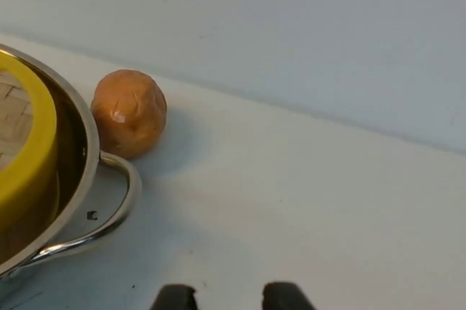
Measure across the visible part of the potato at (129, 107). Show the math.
Physical span ~ 7.1 cm
Opposite edges: (120, 70), (141, 155)
Apparent span = sqrt((141 - 120)**2 + (155 - 70)**2) = 88 px
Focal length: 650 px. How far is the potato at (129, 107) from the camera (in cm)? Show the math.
Distance from the camera = focal length * physical span / apparent span = 650 * 7.1 / 88 = 52.4 cm
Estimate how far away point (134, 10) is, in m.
0.605
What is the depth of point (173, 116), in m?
0.590
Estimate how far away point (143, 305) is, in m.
0.432
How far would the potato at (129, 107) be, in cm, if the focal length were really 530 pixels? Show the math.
Distance from the camera = focal length * physical span / apparent span = 530 * 7.1 / 88 = 42.8 cm
